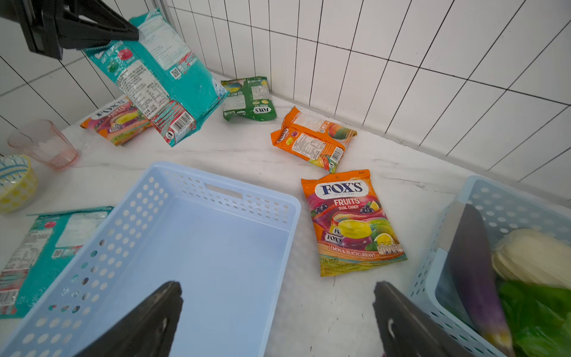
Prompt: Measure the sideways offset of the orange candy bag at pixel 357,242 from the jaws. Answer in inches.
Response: 4.9 inches to the right

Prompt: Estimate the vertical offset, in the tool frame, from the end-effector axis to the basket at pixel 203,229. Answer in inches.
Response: 5.5 inches down

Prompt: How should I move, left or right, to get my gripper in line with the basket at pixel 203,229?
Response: Left

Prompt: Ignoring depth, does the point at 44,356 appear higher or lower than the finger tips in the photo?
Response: Lower

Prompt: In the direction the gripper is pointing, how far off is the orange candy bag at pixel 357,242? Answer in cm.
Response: 17.5 centimetres

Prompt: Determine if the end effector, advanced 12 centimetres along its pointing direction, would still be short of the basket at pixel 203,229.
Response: Yep

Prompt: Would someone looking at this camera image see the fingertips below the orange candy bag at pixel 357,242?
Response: Yep

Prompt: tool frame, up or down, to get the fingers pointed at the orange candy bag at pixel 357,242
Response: Down

